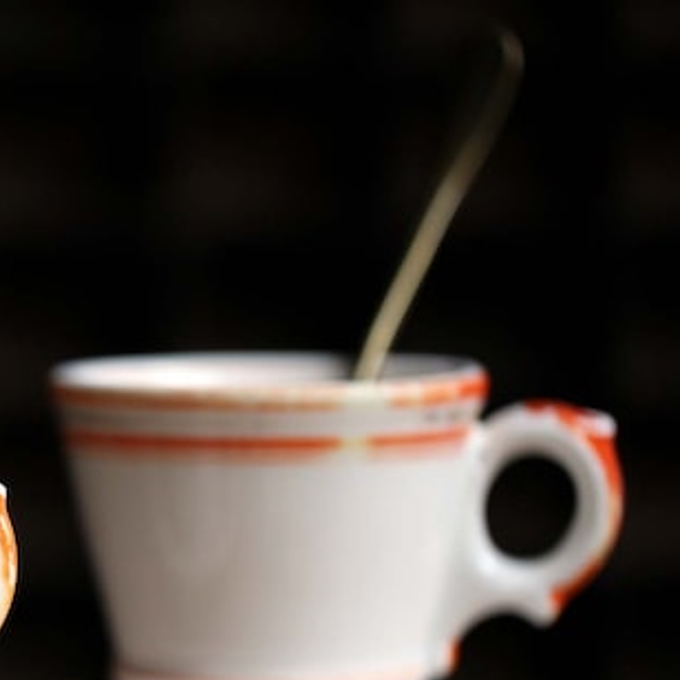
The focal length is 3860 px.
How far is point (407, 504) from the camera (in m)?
0.677
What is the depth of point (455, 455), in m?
0.682
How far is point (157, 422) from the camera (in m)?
0.672
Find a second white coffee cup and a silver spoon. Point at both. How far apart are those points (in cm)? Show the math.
Second white coffee cup: at (310, 544), depth ≈ 67.5 cm
Silver spoon: at (442, 206), depth ≈ 72.0 cm
Offset in the image plane ≈ 7.0 cm
Depth offset = 72.0 - 67.5 = 4.5 cm
Distance = sqrt(offset in the image plane^2 + depth offset^2) = sqrt(7.0^2 + 4.5^2) = 8.3 cm
